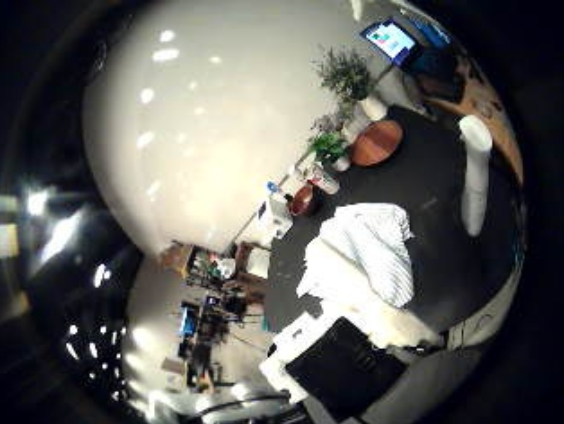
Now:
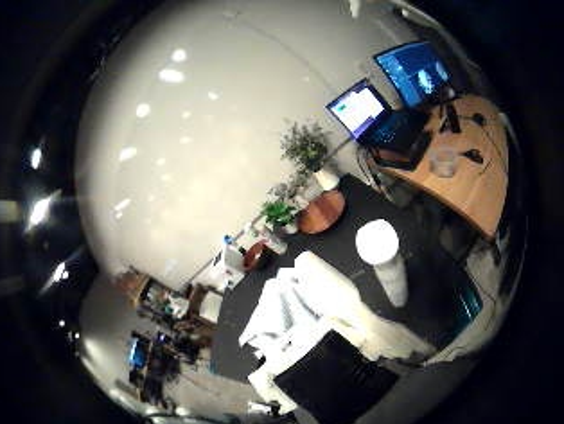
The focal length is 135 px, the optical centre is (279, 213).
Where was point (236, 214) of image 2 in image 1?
[276, 160]
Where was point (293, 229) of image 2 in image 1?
[345, 164]
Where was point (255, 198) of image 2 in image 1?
[295, 139]
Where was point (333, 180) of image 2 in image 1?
[381, 110]
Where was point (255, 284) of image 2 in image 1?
[310, 228]
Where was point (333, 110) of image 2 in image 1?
[368, 37]
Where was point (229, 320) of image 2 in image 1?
[281, 272]
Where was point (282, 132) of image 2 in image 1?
[317, 60]
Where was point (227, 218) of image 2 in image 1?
[266, 168]
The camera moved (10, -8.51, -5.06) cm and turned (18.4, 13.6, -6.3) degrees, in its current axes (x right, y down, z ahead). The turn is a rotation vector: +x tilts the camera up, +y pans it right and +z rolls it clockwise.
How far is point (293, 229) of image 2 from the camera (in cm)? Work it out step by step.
Same point in image 1: (345, 164)
Lens distortion: too large to triangulate
Depth by eye ≈ 73.5 cm
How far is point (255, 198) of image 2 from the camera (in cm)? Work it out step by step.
Same point in image 1: (295, 139)
Lens distortion: too large to triangulate
Depth by eye ≈ 91.3 cm
